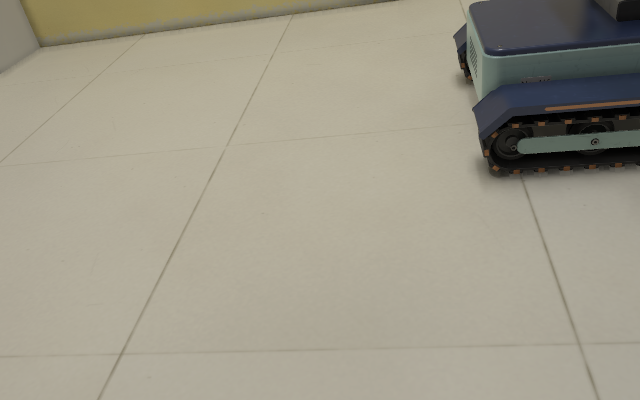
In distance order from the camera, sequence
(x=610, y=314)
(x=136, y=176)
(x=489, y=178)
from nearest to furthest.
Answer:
(x=610, y=314) → (x=489, y=178) → (x=136, y=176)

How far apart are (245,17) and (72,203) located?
1.243 meters

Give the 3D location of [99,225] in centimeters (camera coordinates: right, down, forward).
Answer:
(-43.0, 5.0, 109.4)

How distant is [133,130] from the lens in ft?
4.783

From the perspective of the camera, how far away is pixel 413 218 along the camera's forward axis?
3.124 feet

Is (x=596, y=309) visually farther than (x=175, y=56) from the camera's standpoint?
No

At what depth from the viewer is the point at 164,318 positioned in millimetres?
844

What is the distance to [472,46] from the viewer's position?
1152mm

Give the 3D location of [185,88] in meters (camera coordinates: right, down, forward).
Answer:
(-0.397, -0.329, 1.657)

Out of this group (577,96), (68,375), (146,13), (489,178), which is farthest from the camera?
(146,13)

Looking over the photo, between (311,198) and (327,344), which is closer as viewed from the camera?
(327,344)

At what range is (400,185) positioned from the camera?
41.06 inches

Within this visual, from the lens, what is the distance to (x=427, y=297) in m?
0.793

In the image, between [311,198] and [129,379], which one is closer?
[129,379]

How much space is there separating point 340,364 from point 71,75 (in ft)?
5.395

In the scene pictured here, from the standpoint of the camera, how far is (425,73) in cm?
146.4

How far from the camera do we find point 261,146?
126.6 cm

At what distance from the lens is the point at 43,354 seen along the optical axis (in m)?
0.821

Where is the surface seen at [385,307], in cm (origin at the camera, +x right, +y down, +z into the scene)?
(9.2, 15.1, 79.0)

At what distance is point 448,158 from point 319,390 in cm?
57.1

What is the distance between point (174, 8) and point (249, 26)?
328 millimetres

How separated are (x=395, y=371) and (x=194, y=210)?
0.548 m

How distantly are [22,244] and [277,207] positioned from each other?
50.0 cm
